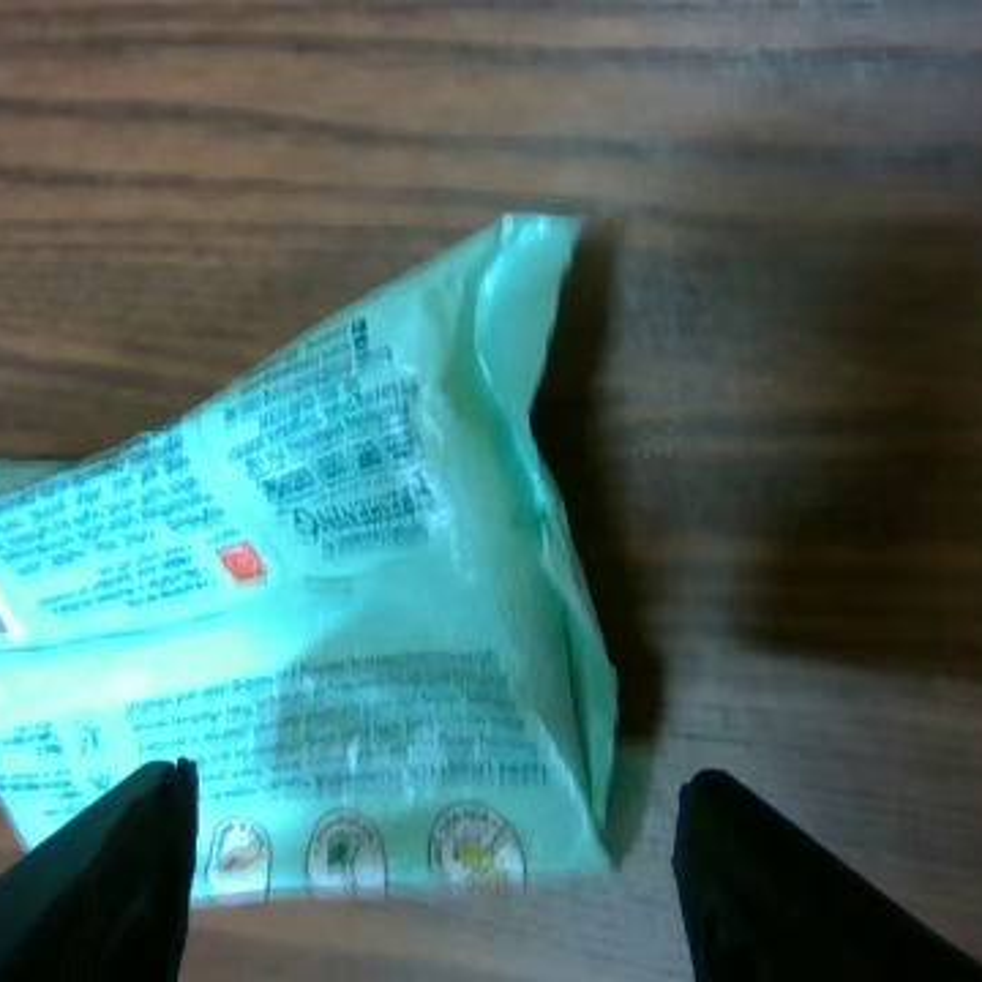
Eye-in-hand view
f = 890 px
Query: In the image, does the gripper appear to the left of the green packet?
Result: No.
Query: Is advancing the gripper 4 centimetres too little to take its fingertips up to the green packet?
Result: No.
